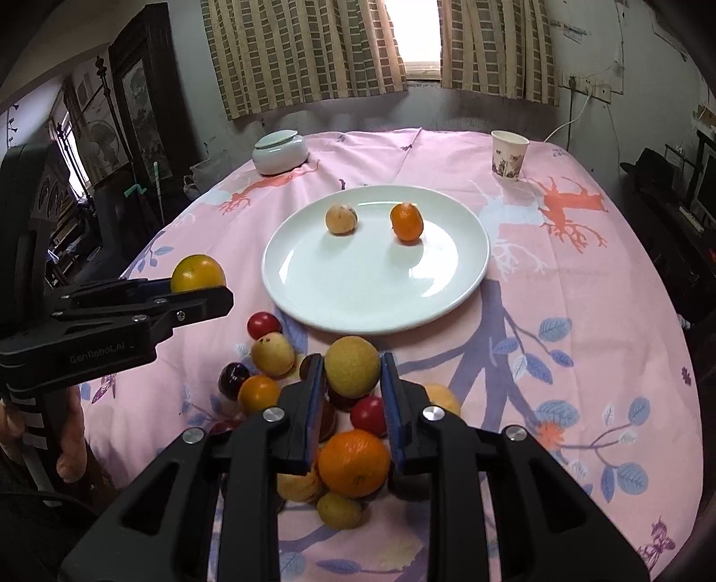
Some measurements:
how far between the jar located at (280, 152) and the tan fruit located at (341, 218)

351 mm.

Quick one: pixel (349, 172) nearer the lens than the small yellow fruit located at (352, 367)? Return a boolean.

False

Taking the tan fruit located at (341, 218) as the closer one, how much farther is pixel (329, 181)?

158 mm.

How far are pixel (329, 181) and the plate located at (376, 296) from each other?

315 mm.

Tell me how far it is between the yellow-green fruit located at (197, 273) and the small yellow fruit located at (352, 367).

111 mm.

